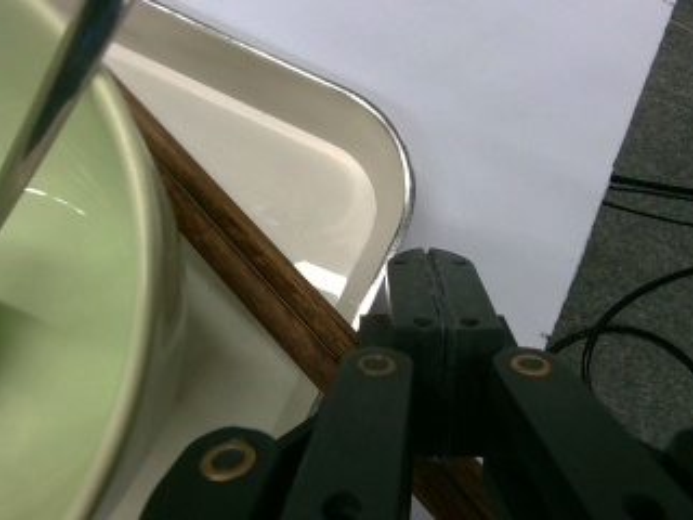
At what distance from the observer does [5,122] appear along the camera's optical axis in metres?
0.103

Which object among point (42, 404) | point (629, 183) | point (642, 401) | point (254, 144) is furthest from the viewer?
point (629, 183)

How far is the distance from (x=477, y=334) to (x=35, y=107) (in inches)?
2.97

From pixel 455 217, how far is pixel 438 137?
1.00 inches

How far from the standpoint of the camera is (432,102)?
0.461ft

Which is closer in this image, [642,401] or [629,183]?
[642,401]

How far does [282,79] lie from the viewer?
126mm

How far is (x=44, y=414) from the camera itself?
0.112m

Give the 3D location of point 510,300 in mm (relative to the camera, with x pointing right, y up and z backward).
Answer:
(45, -11, -127)

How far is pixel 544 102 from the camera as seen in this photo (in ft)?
0.460

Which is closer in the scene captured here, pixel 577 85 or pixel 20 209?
pixel 20 209

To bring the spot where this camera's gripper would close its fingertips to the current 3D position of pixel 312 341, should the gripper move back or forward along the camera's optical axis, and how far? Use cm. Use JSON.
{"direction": "back", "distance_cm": 2.1}

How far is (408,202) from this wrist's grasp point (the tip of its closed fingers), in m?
0.021

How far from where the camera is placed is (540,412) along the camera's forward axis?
2.40 inches

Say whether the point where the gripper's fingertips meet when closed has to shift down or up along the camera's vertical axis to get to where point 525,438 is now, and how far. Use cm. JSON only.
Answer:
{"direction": "down", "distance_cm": 1.8}

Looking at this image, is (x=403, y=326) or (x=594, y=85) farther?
(x=594, y=85)

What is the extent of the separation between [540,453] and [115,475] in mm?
52

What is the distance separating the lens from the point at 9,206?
86 mm

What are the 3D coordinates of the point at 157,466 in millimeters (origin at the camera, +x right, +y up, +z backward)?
(-45, -50, -116)

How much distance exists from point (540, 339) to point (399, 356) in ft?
0.221

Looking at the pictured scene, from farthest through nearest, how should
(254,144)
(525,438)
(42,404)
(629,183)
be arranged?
(629,183), (254,144), (42,404), (525,438)

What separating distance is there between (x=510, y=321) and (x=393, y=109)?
71mm

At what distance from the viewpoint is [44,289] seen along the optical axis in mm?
118

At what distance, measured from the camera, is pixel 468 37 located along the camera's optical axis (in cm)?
14.5

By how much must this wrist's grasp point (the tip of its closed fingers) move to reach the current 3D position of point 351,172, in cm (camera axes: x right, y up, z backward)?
(-1.7, 3.1, -2.3)

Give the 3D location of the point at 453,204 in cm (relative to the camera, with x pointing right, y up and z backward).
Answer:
(3.1, 1.6, -13.3)

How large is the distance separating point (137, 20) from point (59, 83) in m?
0.079
